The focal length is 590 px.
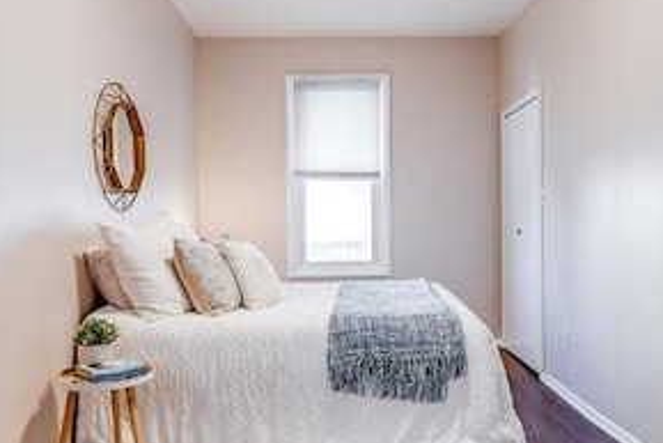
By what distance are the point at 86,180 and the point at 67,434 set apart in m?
1.15

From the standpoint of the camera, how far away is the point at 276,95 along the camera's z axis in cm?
494

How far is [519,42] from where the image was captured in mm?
4367

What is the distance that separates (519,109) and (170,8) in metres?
2.58

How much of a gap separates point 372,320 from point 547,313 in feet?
5.63

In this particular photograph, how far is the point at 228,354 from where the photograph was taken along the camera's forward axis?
251cm

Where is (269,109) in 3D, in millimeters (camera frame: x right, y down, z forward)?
(-495, -917, 4935)

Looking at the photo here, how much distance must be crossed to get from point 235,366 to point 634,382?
70.2 inches

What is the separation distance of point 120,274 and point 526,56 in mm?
3119

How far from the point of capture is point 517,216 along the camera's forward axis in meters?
4.45

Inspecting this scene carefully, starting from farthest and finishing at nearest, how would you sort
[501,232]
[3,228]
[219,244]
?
[501,232] → [219,244] → [3,228]

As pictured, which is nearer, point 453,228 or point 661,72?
point 661,72

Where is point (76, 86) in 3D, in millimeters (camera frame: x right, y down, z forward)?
(-1121, -597, 2708)

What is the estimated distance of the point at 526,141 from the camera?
419 centimetres

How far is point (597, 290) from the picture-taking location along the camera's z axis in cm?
303

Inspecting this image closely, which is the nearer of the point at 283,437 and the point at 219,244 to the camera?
the point at 283,437

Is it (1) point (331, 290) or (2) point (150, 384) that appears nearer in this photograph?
(2) point (150, 384)

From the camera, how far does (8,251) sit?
6.99 ft

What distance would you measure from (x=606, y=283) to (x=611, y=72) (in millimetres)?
1045

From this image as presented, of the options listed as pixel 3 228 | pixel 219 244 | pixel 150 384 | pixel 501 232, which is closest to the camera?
pixel 3 228

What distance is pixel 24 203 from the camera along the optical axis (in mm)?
2259

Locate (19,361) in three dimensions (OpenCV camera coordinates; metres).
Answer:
(-1.11, 0.50, 2.16)

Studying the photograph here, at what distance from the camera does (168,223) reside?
3.38 metres
